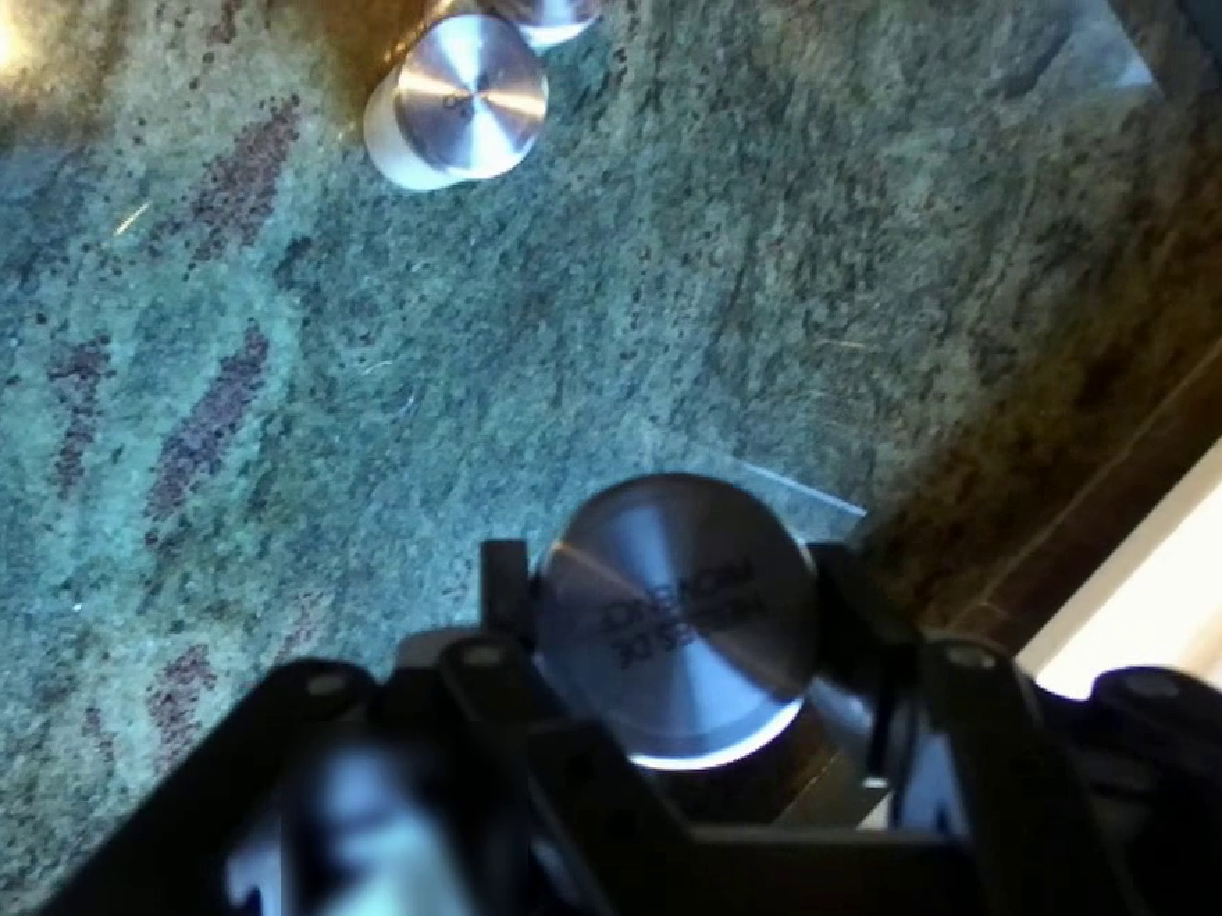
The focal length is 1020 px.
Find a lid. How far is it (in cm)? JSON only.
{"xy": [679, 598], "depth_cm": 14.8}
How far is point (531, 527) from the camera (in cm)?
43.3
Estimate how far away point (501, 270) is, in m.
0.403
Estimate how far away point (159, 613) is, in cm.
40.3
